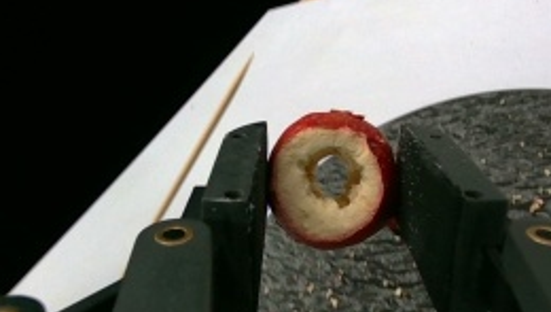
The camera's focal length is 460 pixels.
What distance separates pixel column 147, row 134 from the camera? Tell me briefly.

Looks like 50.2 inches.

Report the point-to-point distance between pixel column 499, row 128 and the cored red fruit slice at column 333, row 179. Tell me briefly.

3.3 inches

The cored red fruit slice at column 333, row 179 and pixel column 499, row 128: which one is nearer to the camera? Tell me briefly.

Pixel column 499, row 128, I think.

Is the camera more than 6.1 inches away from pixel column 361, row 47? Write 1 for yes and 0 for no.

1

